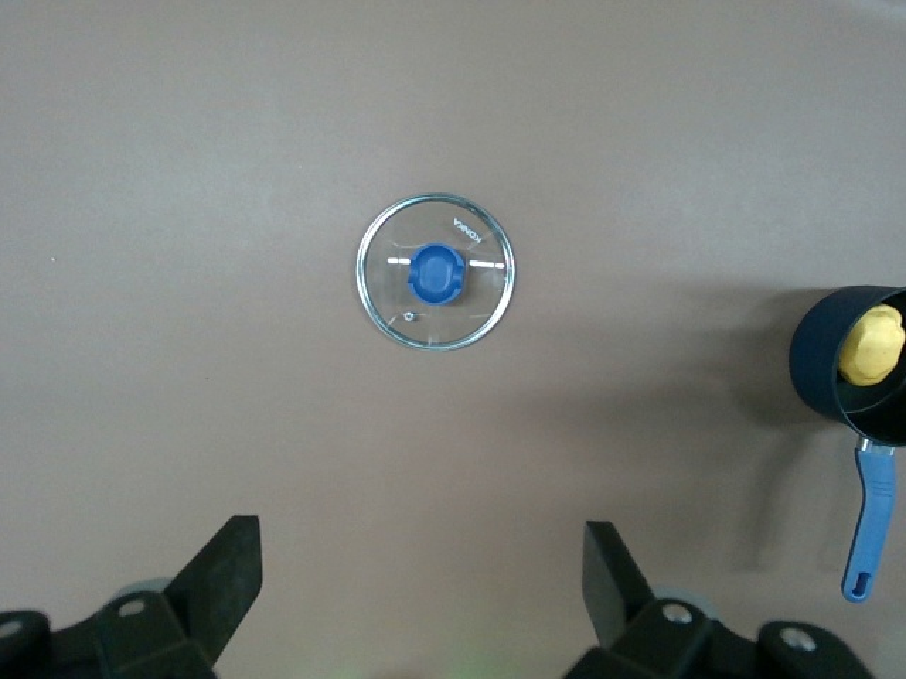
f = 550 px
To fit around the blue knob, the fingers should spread 5.5 cm.
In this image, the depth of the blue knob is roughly 54.3 cm.
